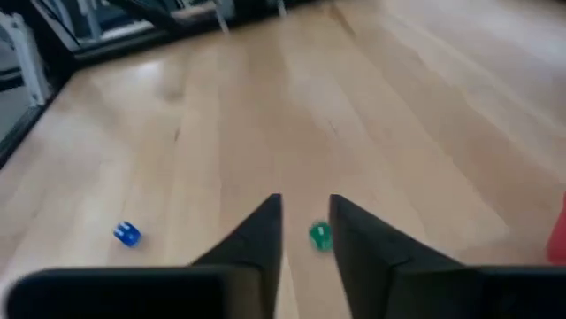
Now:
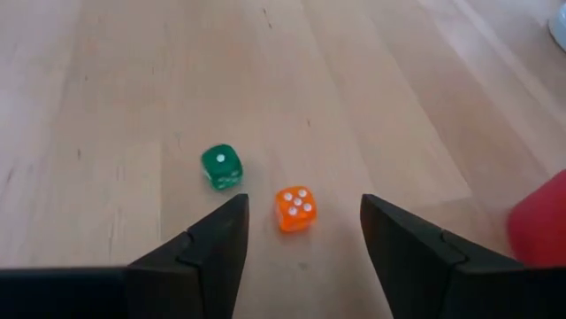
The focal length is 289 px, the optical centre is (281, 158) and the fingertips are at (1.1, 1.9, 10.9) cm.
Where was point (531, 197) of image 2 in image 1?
[558, 222]
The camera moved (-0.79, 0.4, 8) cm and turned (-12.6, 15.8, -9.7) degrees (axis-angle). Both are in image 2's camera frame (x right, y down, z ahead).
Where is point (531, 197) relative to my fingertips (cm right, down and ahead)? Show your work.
In image 1: (558, 222)
Lens distortion: small
Without the rotation = (558, 222) rotated by (12.6, -15.8, 9.7) degrees = (423, 182)
Disparity in x = 423 − 531 = -108 px
Pixels from centre = 423 − 281 = 142 px
Depth = (focal length × move right − pixels from centre × move ahead) ÷ disparity = (289 × (-0.79) − 142 × 8) ÷ (-108) = (-228.31 − 1136) ÷ (-108) = -1364.31 ÷ (-108) = 12.6 cm
Right of the camera = (x − centre x) × depth ÷ focal length = (531 − 281) × 12.6 ÷ 289 = 10.9 cm
Down from the camera = (y − centre y) × depth ÷ focal length = (197 − 158) × 12.6 ÷ 289 = 1.7 cm
From the fingertips = (right, down, depth) − fingertips = (10.9, 1.7, 12.6) − (1.1, 1.9, 10.9) = (9.8, -0.2, 1.7) cm
Between the fingers? no
